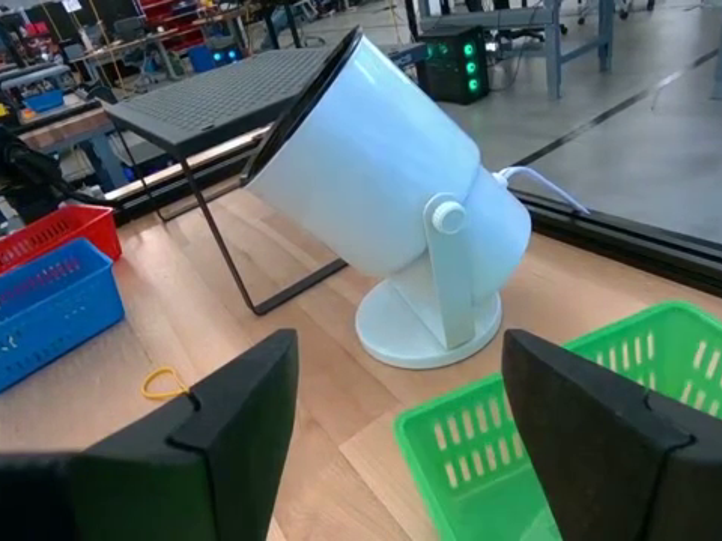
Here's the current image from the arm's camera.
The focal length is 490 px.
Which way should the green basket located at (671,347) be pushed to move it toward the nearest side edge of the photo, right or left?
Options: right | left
right
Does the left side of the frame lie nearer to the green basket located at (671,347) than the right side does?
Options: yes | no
no
